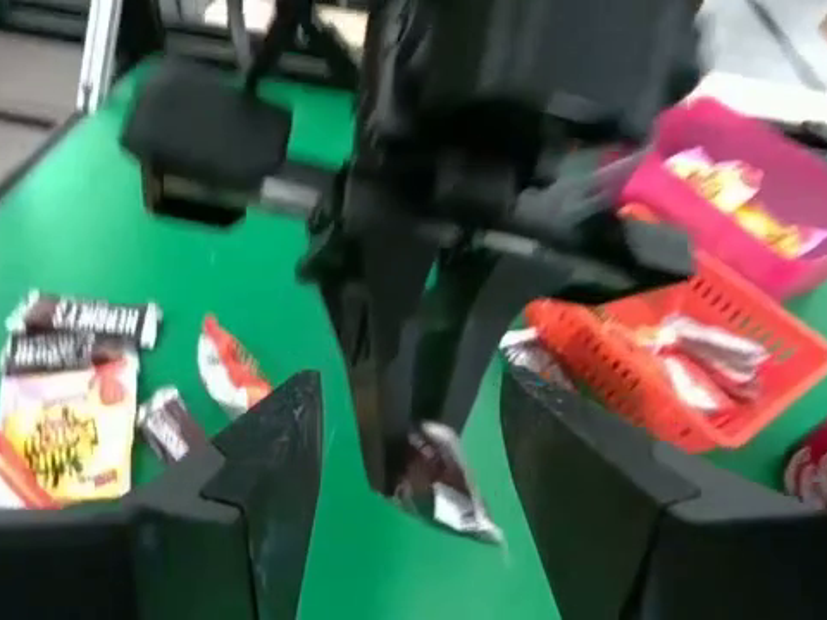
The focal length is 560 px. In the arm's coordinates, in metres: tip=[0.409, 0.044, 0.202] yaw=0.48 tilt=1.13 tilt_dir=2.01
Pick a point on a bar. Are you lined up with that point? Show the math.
Bar: pixel (441, 479)
Going straight down, the gripper lands: below the picture
Error right in the picture ≈ 0.017 m
Error up in the picture ≈ 0.011 m
Picture right, in the arm's axes = (cos(yaw), sin(yaw)) = (cos(0.48), sin(0.48)) = (0.887, 0.462)
Picture up, in the arm's axes = (-sin(yaw), cos(yaw)) = (-0.462, 0.887)
Move = error right · picture right + error up · picture up = 0.017 · (0.887, 0.462) + 0.011 · (-0.462, 0.887) = (0.010, 0.018) m
Goal = tip + move = (0.409, 0.044) + (0.010, 0.018) = (0.419, 0.062) m
Distance to move = √(0.010² + 0.018²) = 0.021 m
Lined up (within 0.02 m)? 0.021 ≥ 0.02, so no
